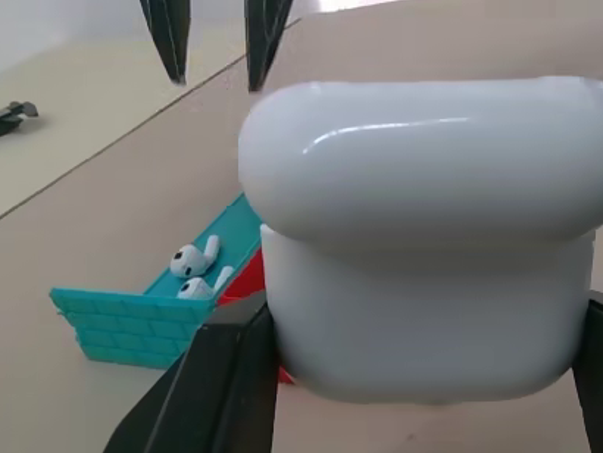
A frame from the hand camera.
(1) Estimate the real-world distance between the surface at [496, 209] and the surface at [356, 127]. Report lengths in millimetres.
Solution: Just about 19 millimetres.
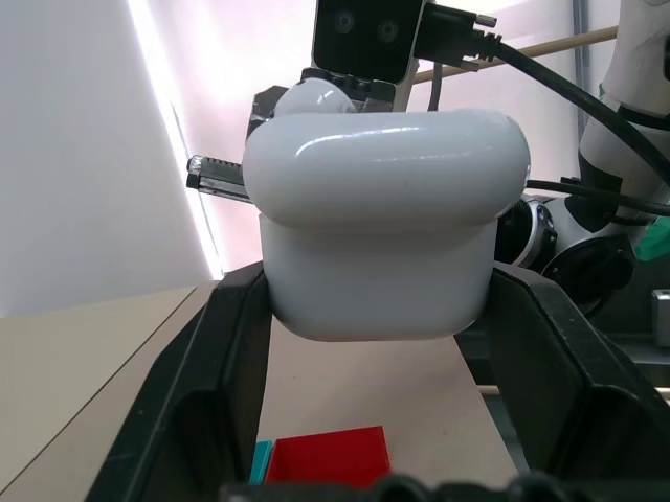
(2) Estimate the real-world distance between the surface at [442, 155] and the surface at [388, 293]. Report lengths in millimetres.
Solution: Just about 32 millimetres.
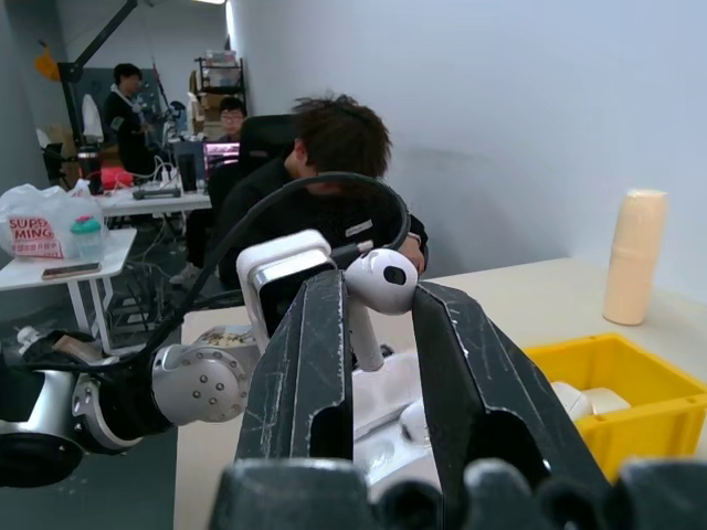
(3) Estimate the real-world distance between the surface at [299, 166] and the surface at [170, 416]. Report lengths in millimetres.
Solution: Just about 819 millimetres.
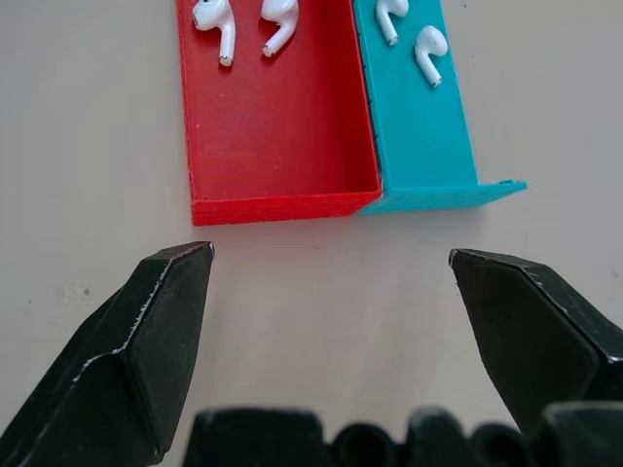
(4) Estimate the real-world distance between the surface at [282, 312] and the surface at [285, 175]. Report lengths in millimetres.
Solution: Just about 61 millimetres.
